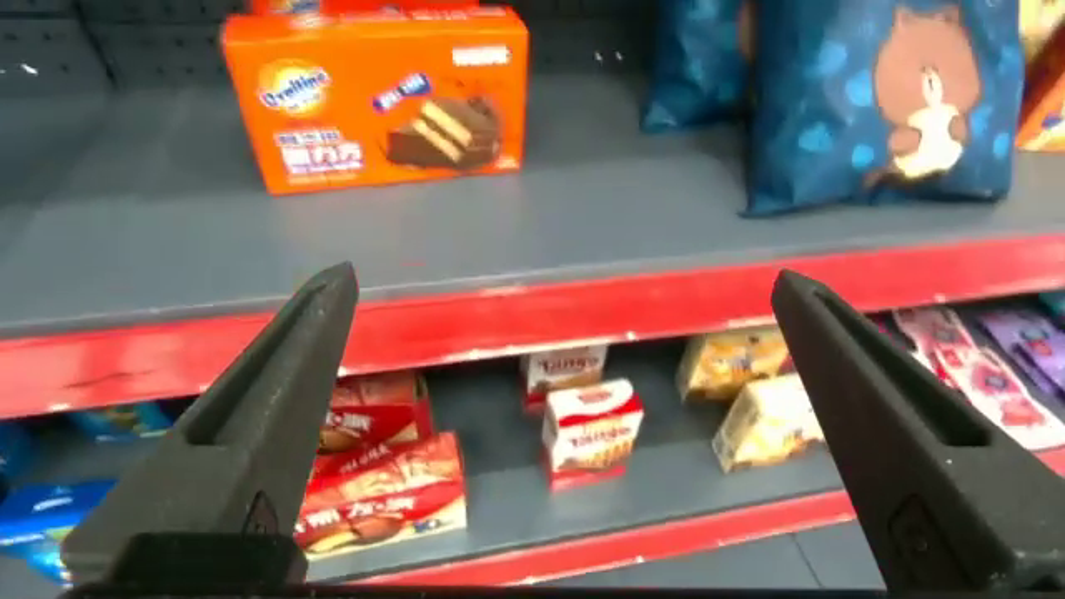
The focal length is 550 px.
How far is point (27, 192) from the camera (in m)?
0.37
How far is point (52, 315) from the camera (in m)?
0.29
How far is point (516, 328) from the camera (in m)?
0.32
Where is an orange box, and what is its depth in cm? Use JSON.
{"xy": [375, 92], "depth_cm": 34.2}
